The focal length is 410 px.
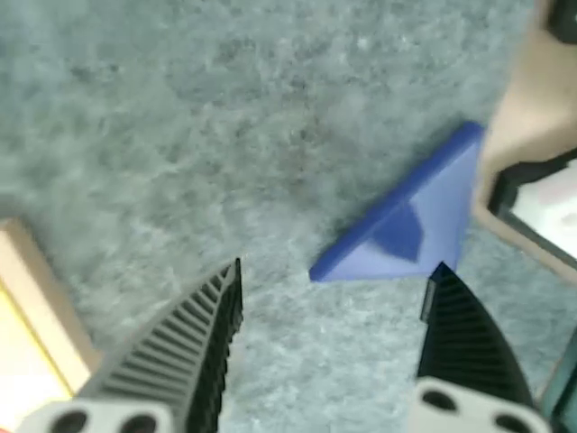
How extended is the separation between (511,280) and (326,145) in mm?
85

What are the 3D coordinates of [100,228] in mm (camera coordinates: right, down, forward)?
(-56, 3, 123)

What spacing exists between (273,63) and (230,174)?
33mm

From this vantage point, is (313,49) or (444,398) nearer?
(444,398)

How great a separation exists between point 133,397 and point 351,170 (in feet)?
0.258

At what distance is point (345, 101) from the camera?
11.0cm

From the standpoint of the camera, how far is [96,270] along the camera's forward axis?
130mm

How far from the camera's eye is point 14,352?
0.441ft

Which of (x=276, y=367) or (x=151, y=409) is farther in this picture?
(x=276, y=367)

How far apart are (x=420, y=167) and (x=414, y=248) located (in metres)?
0.027

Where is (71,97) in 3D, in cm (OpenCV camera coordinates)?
(-5.6, -3.1, 10.6)

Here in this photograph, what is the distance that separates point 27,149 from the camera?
0.112 m

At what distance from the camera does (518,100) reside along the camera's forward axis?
0.118 m

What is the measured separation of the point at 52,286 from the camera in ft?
0.425

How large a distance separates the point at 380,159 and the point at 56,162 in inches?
3.58

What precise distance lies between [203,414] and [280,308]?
2.36 inches

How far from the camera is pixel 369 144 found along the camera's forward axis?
0.115 m

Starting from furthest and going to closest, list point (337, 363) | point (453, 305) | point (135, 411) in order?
1. point (337, 363)
2. point (453, 305)
3. point (135, 411)

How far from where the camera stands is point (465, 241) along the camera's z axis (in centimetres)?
13.8

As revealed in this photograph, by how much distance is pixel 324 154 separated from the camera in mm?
116

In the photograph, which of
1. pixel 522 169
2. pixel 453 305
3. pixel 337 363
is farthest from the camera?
pixel 337 363

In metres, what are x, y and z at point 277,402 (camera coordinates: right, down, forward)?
(-0.003, 0.073, 0.162)
